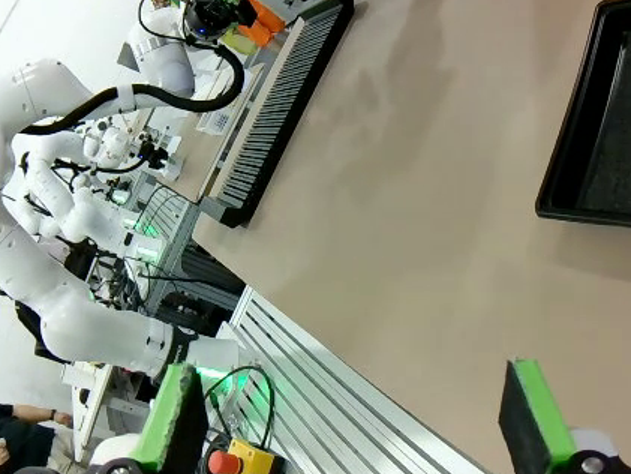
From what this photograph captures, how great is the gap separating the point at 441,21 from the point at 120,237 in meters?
1.713

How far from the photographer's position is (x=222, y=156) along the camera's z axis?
190.3 cm

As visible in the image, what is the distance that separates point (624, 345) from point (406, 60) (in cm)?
49.2

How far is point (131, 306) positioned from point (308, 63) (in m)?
1.536

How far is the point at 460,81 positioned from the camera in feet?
1.788

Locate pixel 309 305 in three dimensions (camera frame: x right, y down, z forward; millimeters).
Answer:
(-7, 79, 625)

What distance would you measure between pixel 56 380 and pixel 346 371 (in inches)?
183.46

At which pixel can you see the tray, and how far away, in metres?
(573,135), 0.347 metres

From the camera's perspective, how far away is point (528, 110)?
0.438m

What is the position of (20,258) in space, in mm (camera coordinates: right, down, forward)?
(-518, 41, 849)

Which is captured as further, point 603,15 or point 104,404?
point 104,404

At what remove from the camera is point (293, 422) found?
32.55 inches

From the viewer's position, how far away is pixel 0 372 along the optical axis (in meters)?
4.151

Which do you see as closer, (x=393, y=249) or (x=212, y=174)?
(x=393, y=249)

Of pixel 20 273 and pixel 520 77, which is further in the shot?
pixel 20 273

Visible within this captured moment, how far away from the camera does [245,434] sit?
3.081 ft

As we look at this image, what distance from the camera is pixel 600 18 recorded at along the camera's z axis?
0.356m

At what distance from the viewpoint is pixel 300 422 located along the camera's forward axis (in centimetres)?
81.2
